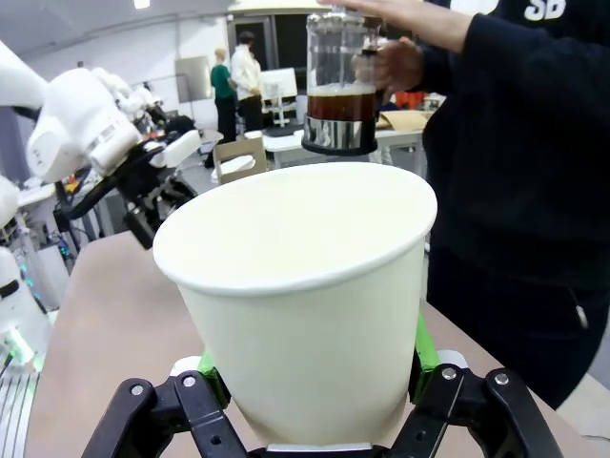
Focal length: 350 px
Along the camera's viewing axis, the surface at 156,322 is 50.8 centimeters out.
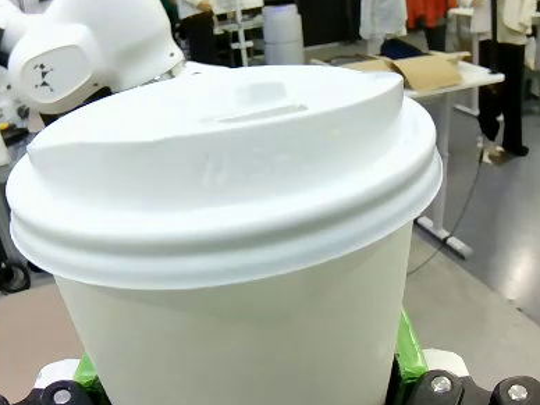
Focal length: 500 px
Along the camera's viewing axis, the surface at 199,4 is 405.4 centimeters out.
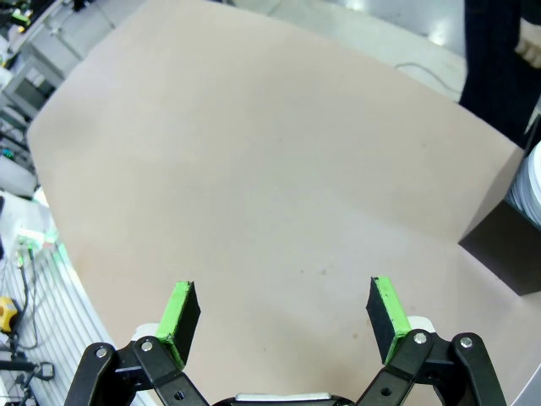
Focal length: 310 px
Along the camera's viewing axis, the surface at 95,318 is 58.5 centimeters out.
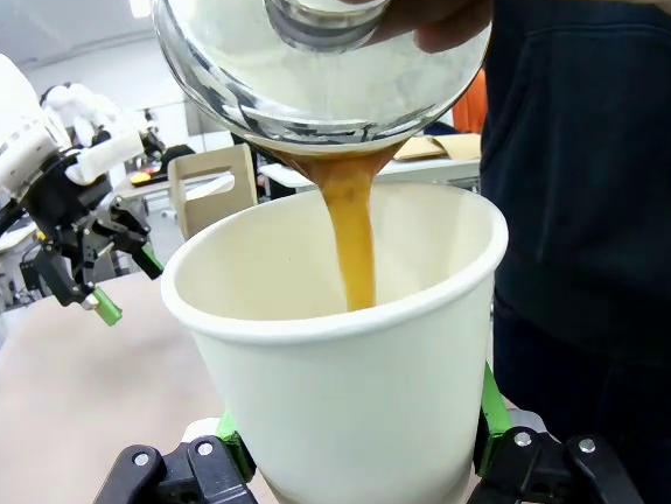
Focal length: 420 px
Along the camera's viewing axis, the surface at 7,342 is 54.9 centimeters out.
